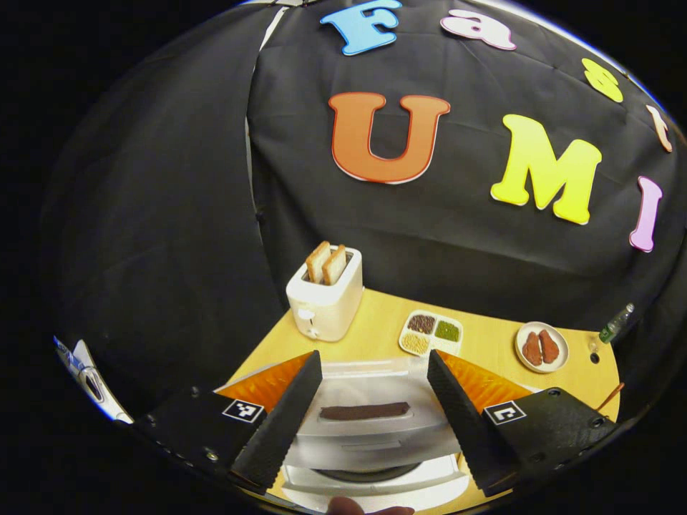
Q: What's the depth to the point at (342, 126)?
A: approximately 507 mm
Q: How far is the point at (390, 213) from where the picture was taken?
A: approximately 578 mm
Q: i need the depth for the point at (569, 229)
A: approximately 387 mm
Q: Give me the depth of the point at (576, 216).
A: approximately 361 mm
Q: Compute the norm of the vector from the point at (569, 229) to the point at (390, 213).
A: approximately 528 mm
Q: Where along the depth axis is the point at (346, 339), counting from the camera?
A: approximately 492 mm
Q: Find the distance between the point at (554, 201) and the camera.
A: approximately 386 mm
